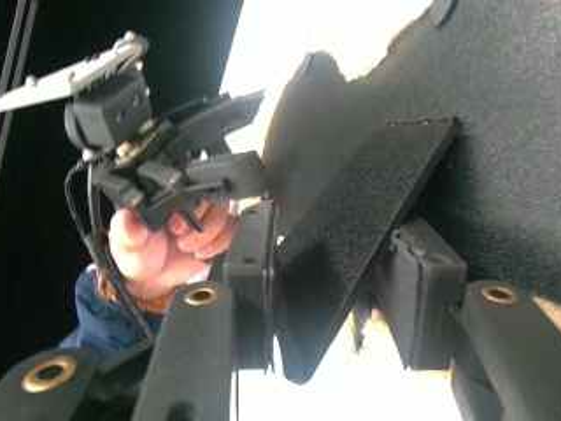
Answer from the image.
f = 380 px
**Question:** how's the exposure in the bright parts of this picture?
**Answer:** the pale areas are blown out to almost pure white.

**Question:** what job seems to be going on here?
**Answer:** handling a flat black strip with a gripper

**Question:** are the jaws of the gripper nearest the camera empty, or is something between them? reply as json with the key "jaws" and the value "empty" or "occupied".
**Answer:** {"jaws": "occupied"}

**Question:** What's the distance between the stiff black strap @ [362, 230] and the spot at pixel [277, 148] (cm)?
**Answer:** 18.7 centimetres.

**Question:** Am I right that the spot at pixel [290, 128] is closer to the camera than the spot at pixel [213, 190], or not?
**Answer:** Nope.

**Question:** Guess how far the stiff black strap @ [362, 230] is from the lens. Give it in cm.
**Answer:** 9.4 centimetres.

